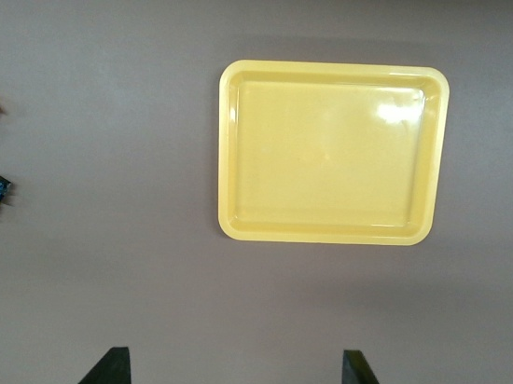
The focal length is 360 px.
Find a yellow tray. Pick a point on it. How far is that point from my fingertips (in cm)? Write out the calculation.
Where the fingertips would meet: pixel (239, 356), depth ≈ 16.4 cm
Yellow tray: pixel (233, 150), depth ≈ 55.8 cm
Forward = object depth - fingertip depth = 55.8 - 16.4 = 39.4 cm
Right of the fingertips ≈ -3.5 cm
Down from the fingertips ≈ -17.5 cm
Distance = sqrt(forward^2 + right^2 + down^2) = sqrt(39.4^2 + (-3.5)^2 + (-17.5)^2) = 43.3 cm
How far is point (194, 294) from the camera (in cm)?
61.6
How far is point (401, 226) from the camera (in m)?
0.592
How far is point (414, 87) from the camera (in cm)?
54.7
